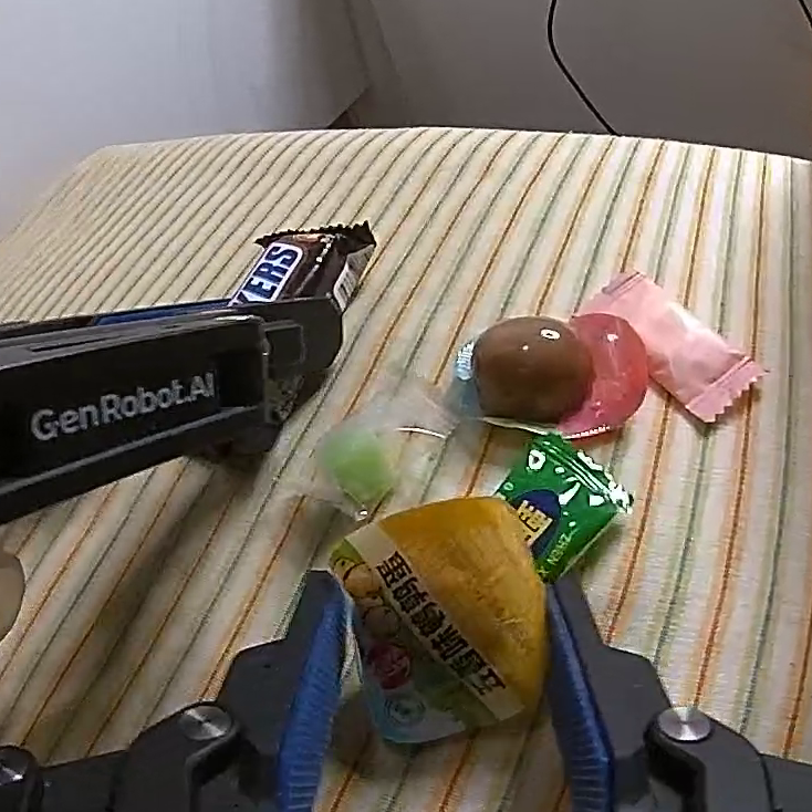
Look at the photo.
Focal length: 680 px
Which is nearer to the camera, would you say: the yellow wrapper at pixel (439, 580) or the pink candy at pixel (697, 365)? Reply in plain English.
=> The yellow wrapper is closest.
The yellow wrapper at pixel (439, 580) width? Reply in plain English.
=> 31 millimetres wide.
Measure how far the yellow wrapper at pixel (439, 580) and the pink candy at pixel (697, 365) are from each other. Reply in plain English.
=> I'd say 86 millimetres.
